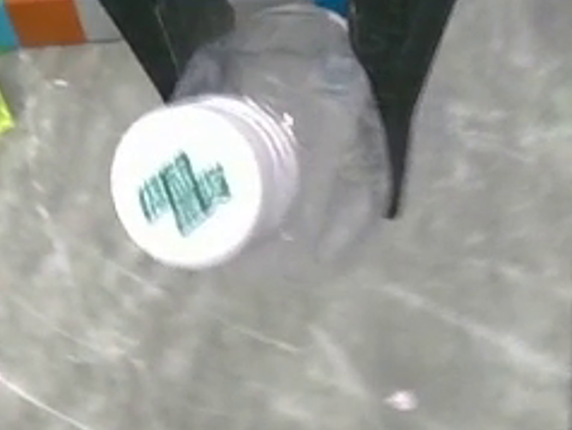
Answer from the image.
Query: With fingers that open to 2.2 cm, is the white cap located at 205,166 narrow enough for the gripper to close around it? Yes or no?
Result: No
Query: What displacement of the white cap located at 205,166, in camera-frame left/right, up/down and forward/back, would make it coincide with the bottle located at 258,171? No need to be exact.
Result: 1 cm right, then 0 cm down, then 0 cm back
